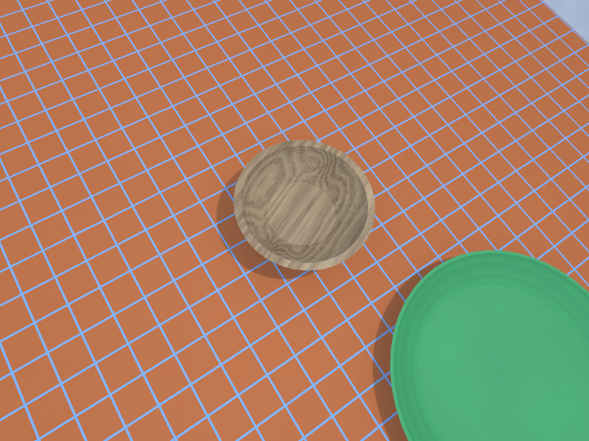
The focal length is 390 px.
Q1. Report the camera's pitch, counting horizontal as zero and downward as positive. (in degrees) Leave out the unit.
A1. 68

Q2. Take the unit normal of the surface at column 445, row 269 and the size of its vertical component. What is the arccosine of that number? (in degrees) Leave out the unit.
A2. 35

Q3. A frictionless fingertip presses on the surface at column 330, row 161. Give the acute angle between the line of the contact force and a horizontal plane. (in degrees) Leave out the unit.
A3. 35

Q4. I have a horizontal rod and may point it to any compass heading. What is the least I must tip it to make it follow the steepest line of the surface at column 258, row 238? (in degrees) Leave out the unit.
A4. 53

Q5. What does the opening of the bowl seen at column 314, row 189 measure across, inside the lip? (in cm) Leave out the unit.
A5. 8

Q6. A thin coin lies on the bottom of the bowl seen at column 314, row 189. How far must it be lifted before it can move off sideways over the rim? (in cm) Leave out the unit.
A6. 2

